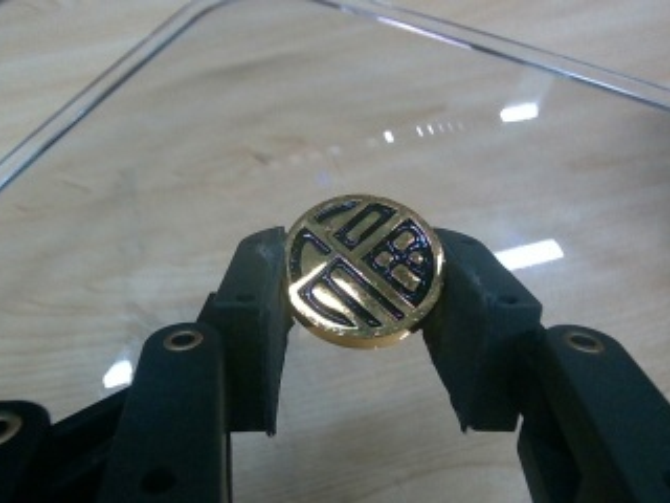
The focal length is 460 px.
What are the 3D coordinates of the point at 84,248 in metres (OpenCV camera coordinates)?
(-0.104, -0.001, 0.184)

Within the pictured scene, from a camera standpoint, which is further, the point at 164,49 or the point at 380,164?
the point at 164,49

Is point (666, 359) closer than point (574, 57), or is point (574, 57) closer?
point (666, 359)

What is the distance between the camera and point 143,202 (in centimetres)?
19.7

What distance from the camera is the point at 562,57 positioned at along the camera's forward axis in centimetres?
24.8

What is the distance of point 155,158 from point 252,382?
16.6cm

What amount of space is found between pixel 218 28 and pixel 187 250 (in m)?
0.16

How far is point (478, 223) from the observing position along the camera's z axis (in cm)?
18.9

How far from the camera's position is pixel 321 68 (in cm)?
24.7

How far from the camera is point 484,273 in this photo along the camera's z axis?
85 millimetres

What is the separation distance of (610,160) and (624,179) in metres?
0.01

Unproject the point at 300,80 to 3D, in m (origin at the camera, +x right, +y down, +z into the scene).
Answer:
(-0.019, -0.091, 0.241)

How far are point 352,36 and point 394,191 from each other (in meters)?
0.12

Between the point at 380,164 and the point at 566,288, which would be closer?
the point at 566,288

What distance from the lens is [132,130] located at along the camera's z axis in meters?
0.22

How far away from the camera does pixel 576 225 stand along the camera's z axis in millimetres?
188

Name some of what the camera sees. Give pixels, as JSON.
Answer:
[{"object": "round gold knob", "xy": [367, 271]}, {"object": "clear square lid", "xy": [187, 158]}]

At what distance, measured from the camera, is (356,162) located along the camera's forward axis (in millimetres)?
208
